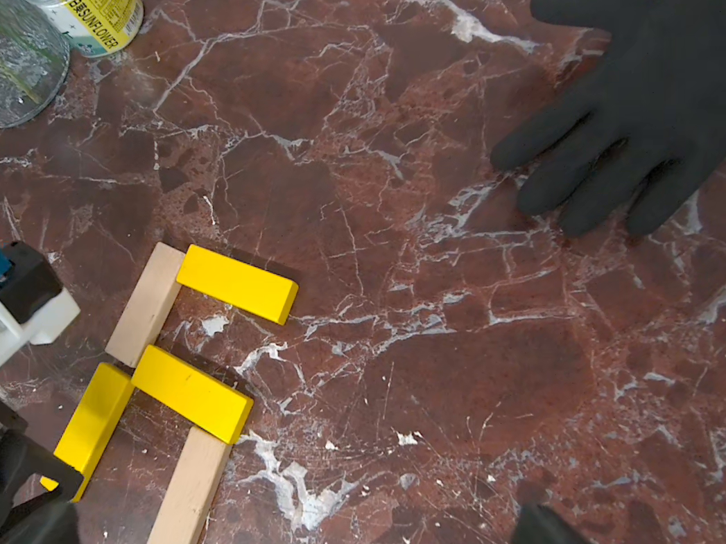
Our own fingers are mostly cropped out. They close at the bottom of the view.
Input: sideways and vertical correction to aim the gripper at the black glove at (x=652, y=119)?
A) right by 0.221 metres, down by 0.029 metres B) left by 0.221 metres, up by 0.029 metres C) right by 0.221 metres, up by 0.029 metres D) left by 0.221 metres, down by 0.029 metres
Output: C) right by 0.221 metres, up by 0.029 metres
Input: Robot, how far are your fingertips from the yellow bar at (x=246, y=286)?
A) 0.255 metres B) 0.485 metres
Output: A) 0.255 metres
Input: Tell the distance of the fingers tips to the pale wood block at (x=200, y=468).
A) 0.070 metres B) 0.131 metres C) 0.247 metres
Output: C) 0.247 metres
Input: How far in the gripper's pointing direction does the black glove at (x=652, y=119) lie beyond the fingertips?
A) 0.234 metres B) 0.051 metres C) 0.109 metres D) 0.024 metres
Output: A) 0.234 metres
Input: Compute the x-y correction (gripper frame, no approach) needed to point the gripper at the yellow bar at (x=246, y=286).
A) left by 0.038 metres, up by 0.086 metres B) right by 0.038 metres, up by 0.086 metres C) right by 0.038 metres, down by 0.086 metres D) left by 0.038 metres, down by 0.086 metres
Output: D) left by 0.038 metres, down by 0.086 metres
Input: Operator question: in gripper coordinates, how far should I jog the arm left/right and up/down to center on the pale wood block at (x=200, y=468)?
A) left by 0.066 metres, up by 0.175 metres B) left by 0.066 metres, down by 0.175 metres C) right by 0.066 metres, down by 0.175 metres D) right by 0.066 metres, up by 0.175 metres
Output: B) left by 0.066 metres, down by 0.175 metres
